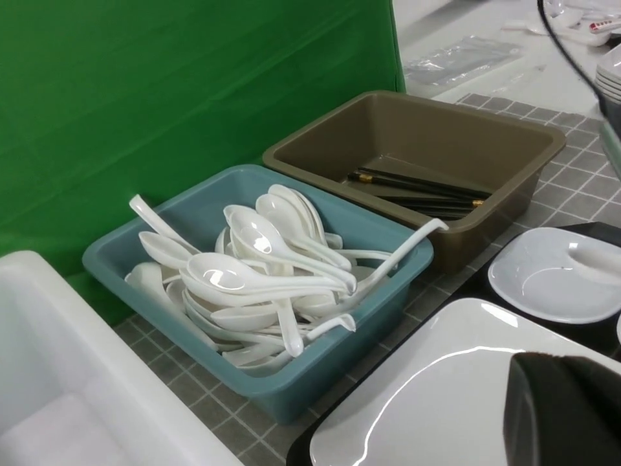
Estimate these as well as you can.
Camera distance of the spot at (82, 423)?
I'd estimate 544 millimeters.

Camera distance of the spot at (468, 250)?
I'd estimate 593 millimeters.

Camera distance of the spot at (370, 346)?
I'd estimate 544 millimeters.

